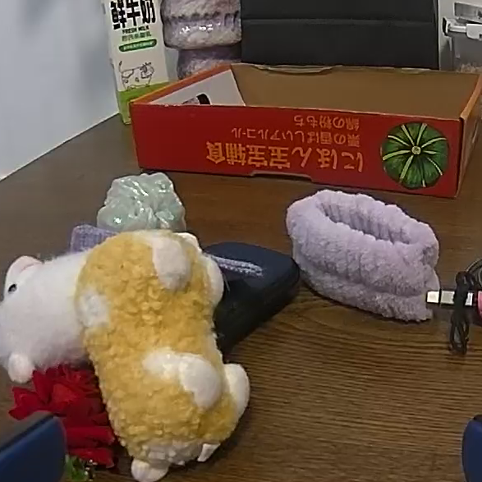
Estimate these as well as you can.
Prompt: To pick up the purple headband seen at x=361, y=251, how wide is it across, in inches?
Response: 2.5 in

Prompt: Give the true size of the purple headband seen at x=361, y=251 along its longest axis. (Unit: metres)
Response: 0.091 m

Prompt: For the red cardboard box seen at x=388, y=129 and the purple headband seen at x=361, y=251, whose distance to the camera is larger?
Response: the red cardboard box

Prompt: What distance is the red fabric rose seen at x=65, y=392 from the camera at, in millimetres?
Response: 256 mm

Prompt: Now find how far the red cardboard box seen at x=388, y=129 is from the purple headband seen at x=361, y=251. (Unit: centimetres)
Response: 20.3 cm

